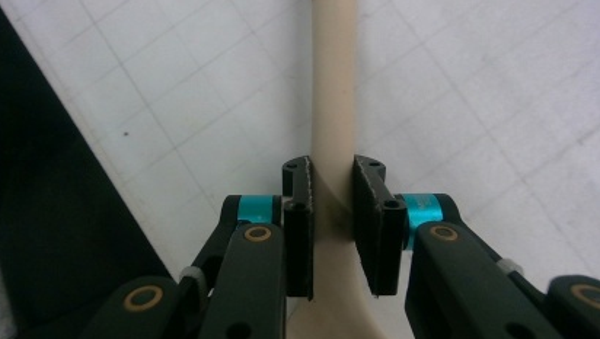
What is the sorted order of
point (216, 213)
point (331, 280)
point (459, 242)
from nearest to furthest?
point (459, 242) < point (331, 280) < point (216, 213)

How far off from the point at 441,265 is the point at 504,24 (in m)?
0.10

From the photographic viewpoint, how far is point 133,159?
0.381 ft

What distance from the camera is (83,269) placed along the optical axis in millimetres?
118

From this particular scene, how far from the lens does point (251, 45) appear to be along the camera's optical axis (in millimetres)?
117

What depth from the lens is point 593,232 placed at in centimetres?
10.6

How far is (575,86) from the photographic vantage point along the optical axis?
0.359 feet

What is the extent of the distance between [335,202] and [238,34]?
0.239ft

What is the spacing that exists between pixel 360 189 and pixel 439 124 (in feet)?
0.15

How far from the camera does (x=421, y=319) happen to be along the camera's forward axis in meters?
0.07

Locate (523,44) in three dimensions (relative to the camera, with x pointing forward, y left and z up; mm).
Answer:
(111, -79, 44)

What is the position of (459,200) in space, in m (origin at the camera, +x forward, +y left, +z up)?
(0.109, -0.055, -0.011)

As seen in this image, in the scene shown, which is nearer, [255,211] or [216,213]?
[255,211]

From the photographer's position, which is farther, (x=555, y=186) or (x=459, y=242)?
(x=555, y=186)

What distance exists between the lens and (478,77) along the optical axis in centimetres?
11.1

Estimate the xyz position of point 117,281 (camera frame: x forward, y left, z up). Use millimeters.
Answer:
(117, 68, -42)

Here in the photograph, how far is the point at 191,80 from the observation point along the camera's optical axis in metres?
0.12

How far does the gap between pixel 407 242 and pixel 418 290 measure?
0.038ft

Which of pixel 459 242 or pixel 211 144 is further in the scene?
pixel 211 144

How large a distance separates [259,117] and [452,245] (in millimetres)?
77

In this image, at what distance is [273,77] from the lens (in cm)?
11.5

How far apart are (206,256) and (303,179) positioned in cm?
3.1

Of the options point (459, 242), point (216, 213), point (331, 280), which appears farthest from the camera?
point (216, 213)
